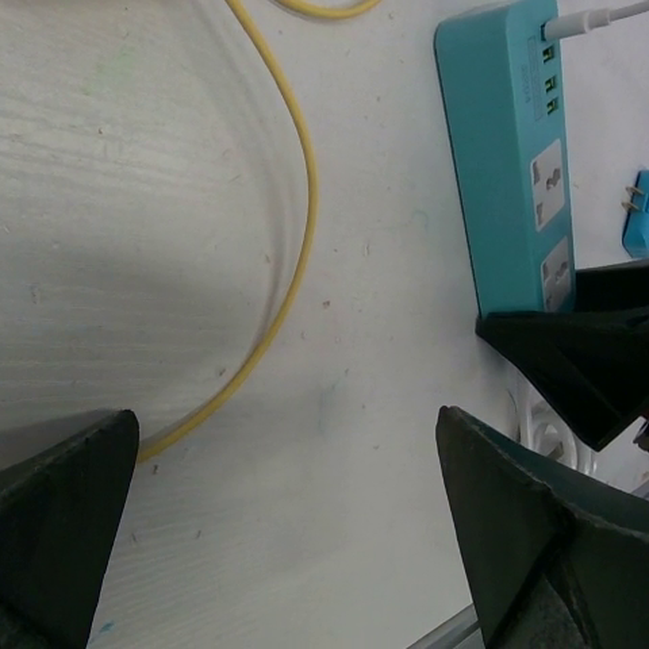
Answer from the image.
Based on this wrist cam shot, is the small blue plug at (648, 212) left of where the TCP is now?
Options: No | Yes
No

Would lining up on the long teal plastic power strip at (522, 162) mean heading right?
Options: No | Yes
Yes

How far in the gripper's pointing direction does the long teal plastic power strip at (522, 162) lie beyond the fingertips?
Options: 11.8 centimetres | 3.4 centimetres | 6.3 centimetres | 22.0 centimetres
11.8 centimetres

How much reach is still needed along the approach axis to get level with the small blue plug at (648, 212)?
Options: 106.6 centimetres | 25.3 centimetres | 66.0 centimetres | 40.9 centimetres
25.3 centimetres

